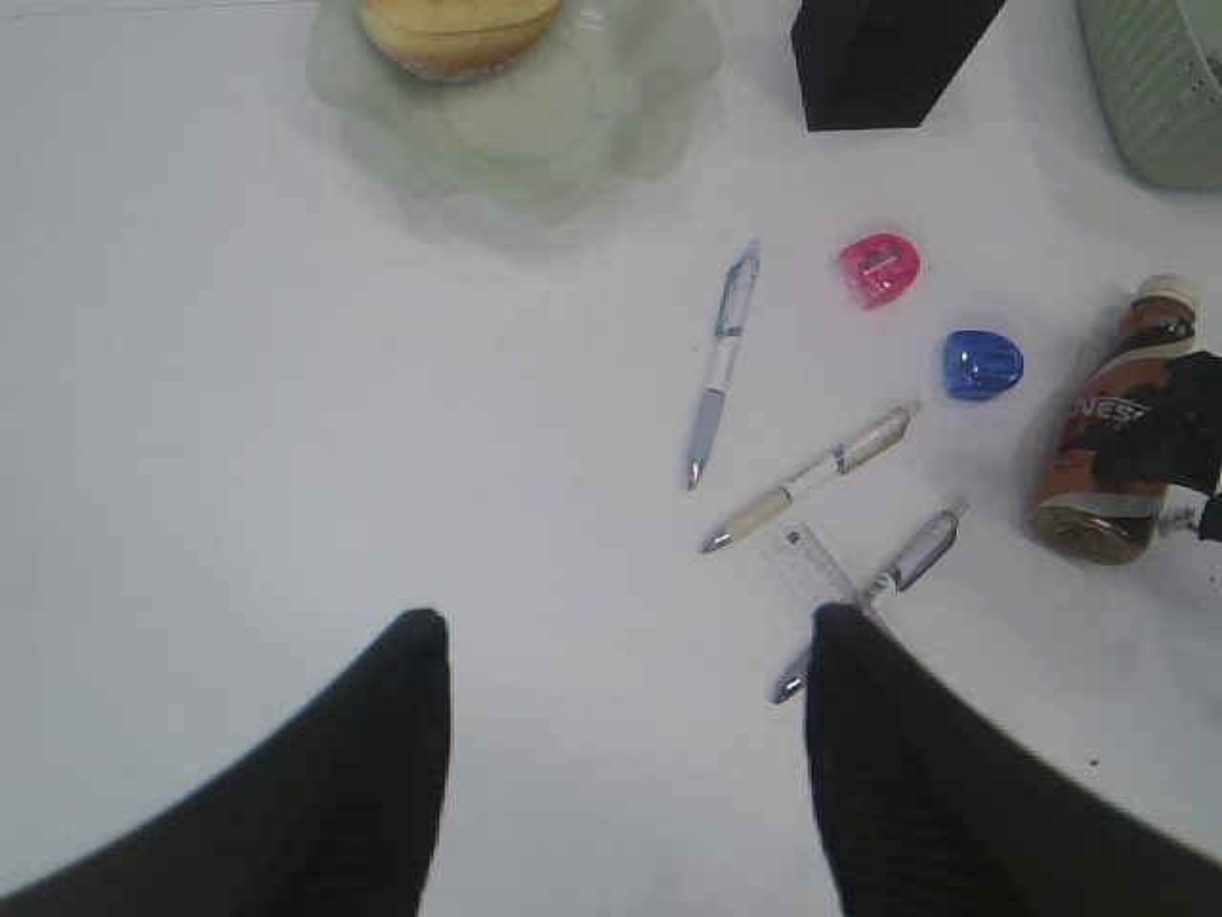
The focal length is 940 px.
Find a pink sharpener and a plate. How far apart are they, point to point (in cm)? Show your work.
Pink sharpener: pixel (881, 266), depth ≈ 52.5 cm
Plate: pixel (600, 104), depth ≈ 55.0 cm
Difference in the image plane ≈ 18.5 cm
Depth difference = 55.0 - 52.5 = 2.5 cm
Straight-line distance = √(difference in the image plane² + depth difference²) = √(18.5² + 2.5²) = 18.7 cm
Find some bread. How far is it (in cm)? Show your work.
Pixel: (447, 39)
Edges: (373, 41), (535, 41)
Size in pixels = 535 - 373 = 162 px
True size ≈ 9.0 cm
Depth = focal length · true size / size in pixels = 940 · 9.0 / 162 = 52.2 cm
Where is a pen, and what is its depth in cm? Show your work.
Pixel: (875, 438)
Edges: (701, 550), (919, 409)
Size in pixels = √((919 - 701)² + (550 - 409)²) = 260 px
True size ≈ 14.7 cm
Depth = focal length · true size / size in pixels = 940 · 14.7 / 260 = 53.1 cm
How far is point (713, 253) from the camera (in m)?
0.535
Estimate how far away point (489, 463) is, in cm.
48.9
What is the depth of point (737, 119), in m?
0.560
